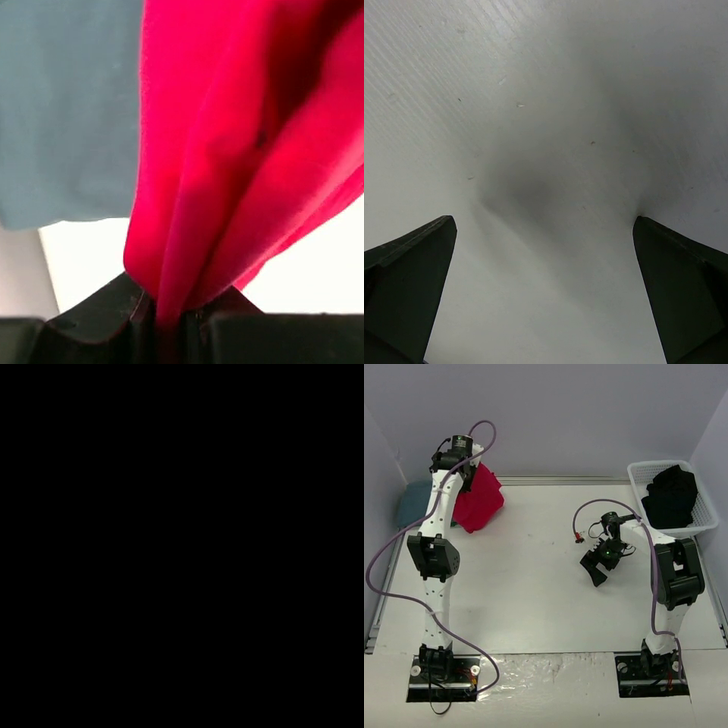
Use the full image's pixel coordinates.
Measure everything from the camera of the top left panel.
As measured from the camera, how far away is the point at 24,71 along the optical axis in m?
0.325

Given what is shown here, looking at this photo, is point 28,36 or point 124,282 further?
point 28,36

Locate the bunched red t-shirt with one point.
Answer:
[301,100]

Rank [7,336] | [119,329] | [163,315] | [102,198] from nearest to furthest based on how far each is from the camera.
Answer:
[7,336]
[119,329]
[163,315]
[102,198]

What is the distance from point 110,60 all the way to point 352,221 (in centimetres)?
20.9

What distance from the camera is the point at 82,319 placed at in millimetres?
76

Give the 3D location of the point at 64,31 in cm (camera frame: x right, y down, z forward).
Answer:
(-8.4, -10.7, 29.5)

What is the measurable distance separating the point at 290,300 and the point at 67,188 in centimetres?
20.2

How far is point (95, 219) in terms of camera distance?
1.049ft

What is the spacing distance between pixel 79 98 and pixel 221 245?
9.27 inches

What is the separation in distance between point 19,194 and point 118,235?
0.096 m

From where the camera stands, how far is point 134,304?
0.086 m

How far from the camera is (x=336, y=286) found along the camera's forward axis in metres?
0.313

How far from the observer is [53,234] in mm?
418

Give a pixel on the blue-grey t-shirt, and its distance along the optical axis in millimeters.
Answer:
(44, 100), 317 millimeters

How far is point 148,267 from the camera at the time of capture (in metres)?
0.101

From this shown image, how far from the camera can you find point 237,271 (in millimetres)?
93

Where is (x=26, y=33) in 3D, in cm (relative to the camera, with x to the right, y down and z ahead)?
(-11.9, -11.3, 31.5)

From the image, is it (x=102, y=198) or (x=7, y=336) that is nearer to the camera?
(x=7, y=336)
